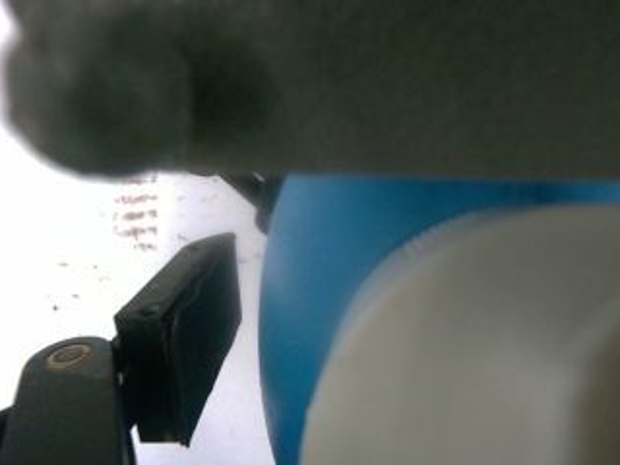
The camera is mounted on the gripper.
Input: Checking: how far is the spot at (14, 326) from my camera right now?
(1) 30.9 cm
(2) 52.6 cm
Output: 1
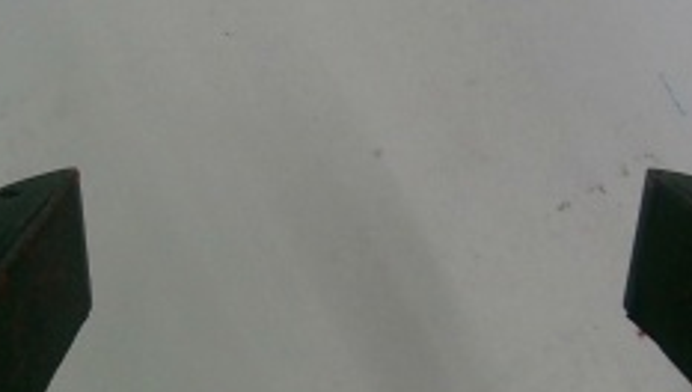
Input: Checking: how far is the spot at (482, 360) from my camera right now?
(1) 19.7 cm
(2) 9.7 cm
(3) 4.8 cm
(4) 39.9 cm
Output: 1
